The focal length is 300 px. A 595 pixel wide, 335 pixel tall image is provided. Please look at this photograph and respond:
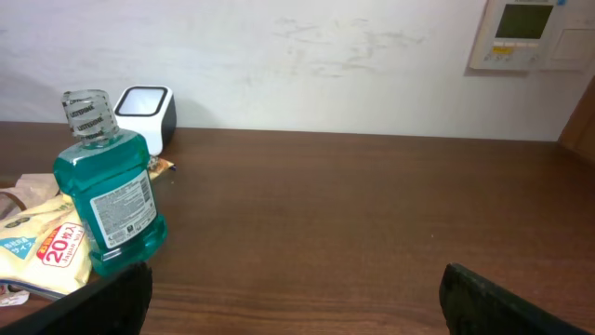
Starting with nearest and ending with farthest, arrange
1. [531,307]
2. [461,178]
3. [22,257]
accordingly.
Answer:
[531,307]
[22,257]
[461,178]

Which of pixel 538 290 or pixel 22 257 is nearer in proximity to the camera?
pixel 22 257

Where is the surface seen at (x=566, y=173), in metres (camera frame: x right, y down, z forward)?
(0.477, 0.012, 0.525)

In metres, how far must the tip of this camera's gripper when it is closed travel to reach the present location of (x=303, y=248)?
0.255

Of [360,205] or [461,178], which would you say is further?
[461,178]

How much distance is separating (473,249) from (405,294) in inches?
4.68

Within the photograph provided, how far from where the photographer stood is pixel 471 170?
519 millimetres

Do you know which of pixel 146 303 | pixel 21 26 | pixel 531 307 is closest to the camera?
pixel 531 307

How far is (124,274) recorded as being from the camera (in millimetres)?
81

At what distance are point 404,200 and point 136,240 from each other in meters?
0.344

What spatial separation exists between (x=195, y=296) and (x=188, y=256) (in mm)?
54

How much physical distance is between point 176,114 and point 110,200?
0.372 m

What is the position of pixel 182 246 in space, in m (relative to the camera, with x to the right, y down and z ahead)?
(-0.126, 0.089, 0.339)

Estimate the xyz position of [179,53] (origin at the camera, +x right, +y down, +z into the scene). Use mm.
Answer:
(-216, -212, 564)

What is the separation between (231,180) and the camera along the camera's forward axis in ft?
1.517

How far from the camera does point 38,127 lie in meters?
0.606

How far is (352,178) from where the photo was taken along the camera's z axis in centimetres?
48.1

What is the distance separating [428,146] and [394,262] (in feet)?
1.124

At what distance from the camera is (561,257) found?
34.6cm

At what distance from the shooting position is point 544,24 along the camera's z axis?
537mm

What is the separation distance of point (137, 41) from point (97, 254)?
1.407ft

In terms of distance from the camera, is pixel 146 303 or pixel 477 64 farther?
pixel 477 64

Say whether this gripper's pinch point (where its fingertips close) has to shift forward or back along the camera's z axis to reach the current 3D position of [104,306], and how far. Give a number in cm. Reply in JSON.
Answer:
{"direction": "back", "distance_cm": 2.3}

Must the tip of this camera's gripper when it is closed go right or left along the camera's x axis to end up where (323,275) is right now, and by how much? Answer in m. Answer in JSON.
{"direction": "right", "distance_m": 0.029}

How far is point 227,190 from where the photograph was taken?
1.441 ft

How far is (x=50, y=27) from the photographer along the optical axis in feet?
1.777

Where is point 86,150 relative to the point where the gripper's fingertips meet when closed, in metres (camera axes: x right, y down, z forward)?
(-0.169, -0.048, 0.148)
